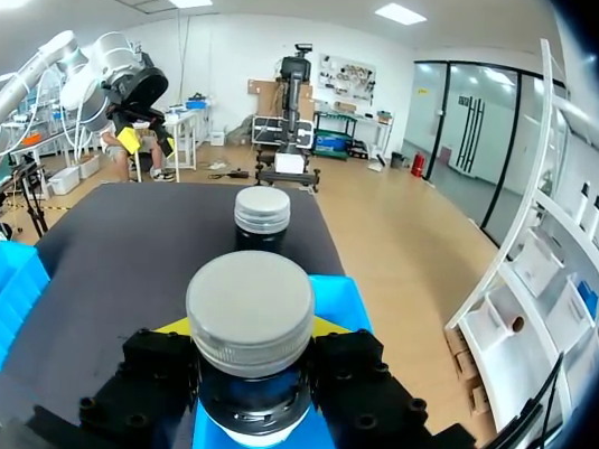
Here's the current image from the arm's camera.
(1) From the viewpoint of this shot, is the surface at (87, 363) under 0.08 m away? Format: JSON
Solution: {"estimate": false}
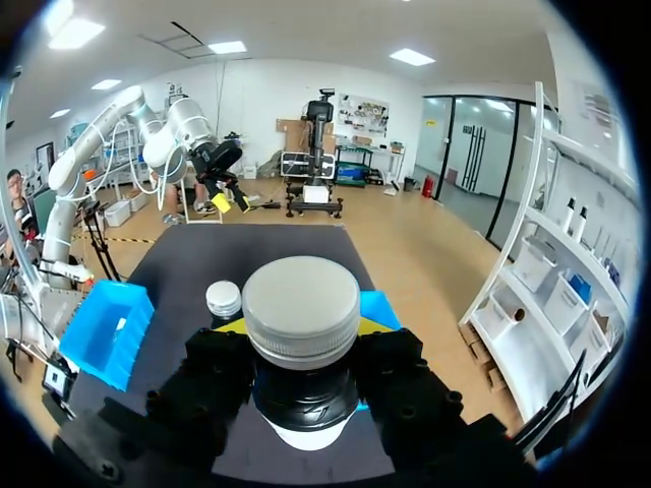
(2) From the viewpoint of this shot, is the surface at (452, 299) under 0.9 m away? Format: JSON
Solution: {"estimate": false}
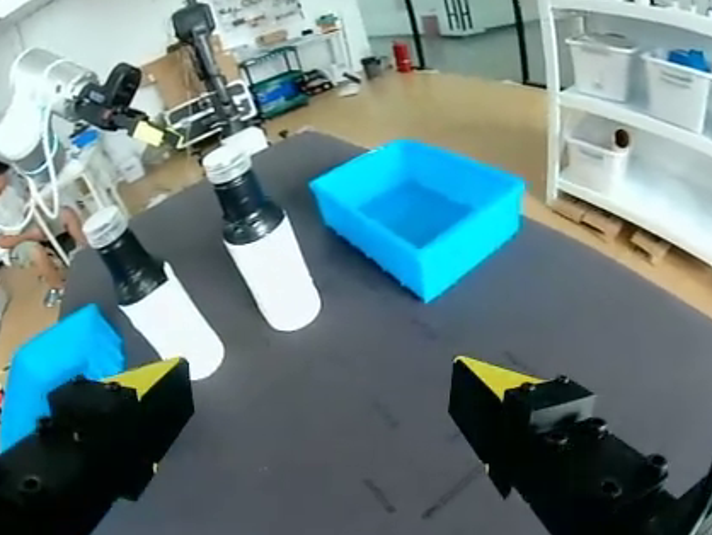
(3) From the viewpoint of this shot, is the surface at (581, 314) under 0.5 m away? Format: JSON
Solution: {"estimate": true}
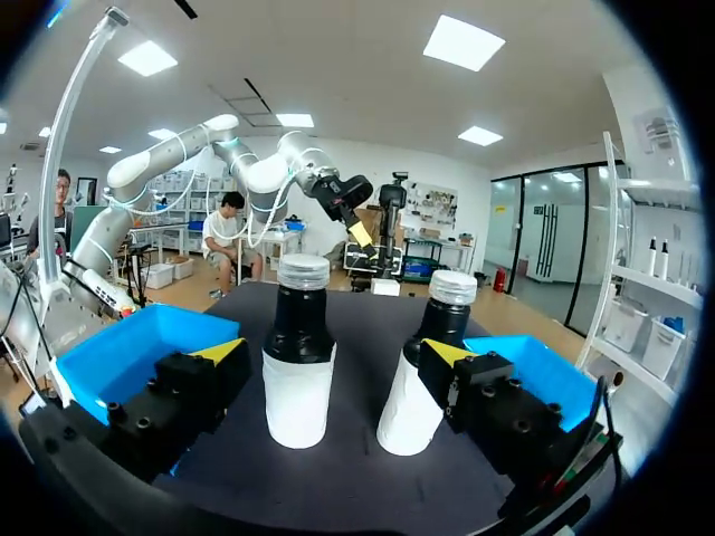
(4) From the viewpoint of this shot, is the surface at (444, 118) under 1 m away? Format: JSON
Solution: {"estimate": false}
